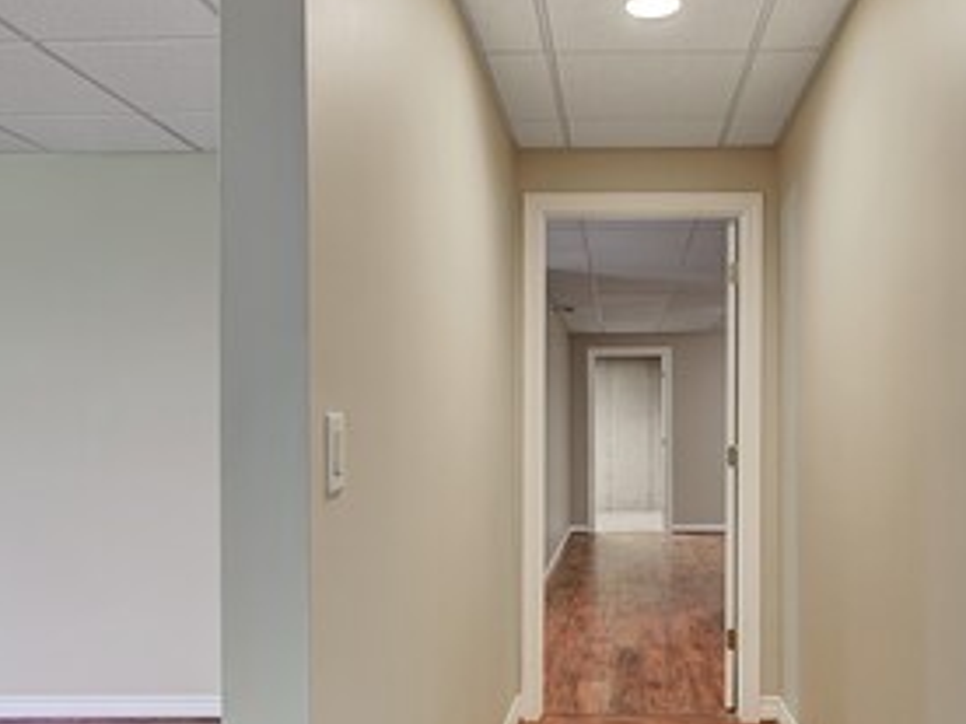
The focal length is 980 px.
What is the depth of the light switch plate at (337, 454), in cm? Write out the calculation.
Edge pixels: (336, 410), (337, 498)
True size ≈ 13.2 cm
Size in pixels = √((337 - 336)² + (498 - 410)²) = 88 px
Distance = focal length · true size / size in pixels = 980 · 13.2 / 88 = 147.0 cm
